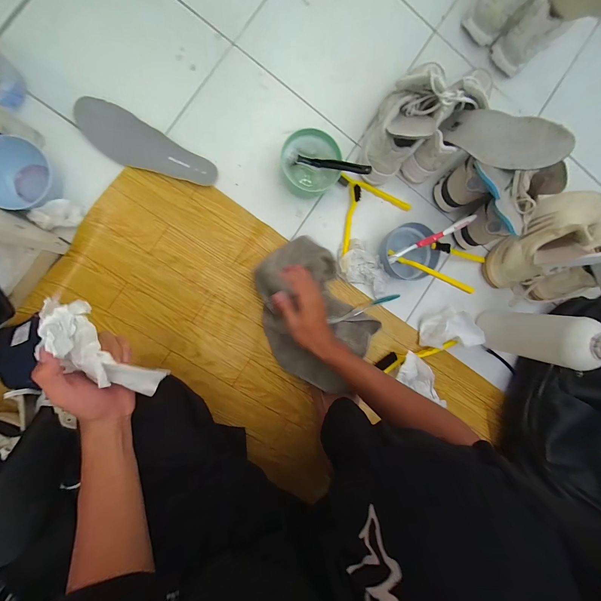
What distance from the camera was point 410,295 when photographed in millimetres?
709

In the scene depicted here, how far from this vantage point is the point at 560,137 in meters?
0.394

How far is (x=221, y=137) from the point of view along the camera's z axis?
0.512 m

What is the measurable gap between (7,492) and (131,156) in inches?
21.21

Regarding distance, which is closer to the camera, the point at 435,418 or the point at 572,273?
the point at 435,418

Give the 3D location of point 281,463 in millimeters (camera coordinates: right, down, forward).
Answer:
(-38, 321, 537)

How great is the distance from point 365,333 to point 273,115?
1.514 ft

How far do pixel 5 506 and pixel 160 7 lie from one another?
0.826m

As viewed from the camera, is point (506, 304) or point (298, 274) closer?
point (298, 274)

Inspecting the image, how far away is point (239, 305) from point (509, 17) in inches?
30.16

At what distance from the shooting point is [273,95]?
52.3 centimetres

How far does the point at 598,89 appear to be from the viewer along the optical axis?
812mm

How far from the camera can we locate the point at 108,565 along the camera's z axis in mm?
279

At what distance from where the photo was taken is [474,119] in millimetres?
478

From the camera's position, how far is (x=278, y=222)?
53.9cm

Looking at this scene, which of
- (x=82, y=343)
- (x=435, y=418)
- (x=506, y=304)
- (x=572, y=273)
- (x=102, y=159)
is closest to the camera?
(x=82, y=343)

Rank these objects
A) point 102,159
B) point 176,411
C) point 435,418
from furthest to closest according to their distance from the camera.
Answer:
point 102,159 > point 176,411 > point 435,418

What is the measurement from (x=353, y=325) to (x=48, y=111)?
2.152 feet

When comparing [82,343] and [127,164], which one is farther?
[127,164]

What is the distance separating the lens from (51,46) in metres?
0.466

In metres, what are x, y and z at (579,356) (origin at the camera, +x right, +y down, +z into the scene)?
(0.431, 0.087, 0.420)

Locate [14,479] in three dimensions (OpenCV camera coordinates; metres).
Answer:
(-0.392, 0.245, 0.373)

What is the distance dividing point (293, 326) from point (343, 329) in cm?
13.0
